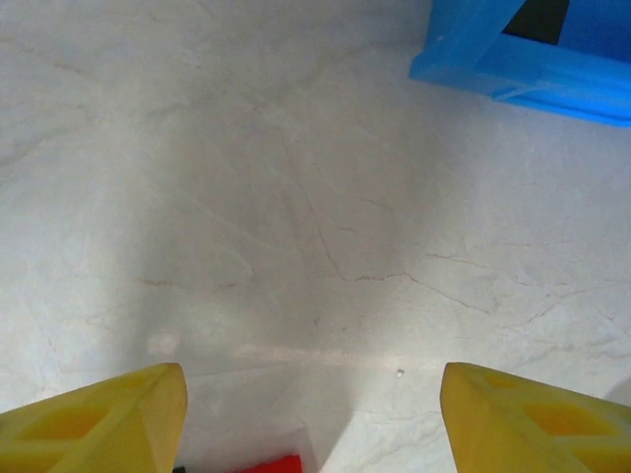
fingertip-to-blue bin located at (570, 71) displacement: Right 9.9 centimetres, up 6.5 centimetres, forward 9.0 centimetres
